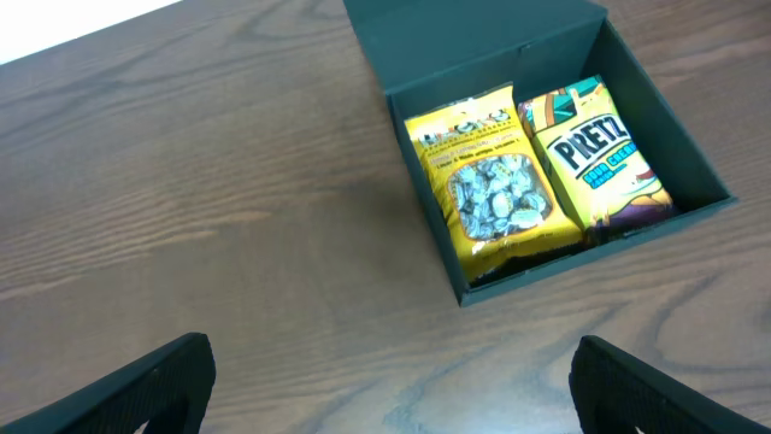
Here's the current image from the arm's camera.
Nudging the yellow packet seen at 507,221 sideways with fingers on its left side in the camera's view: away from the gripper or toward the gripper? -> away from the gripper
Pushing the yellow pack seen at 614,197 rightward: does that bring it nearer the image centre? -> no
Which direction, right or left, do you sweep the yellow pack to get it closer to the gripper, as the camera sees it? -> left
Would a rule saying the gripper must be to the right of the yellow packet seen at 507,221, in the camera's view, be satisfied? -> no
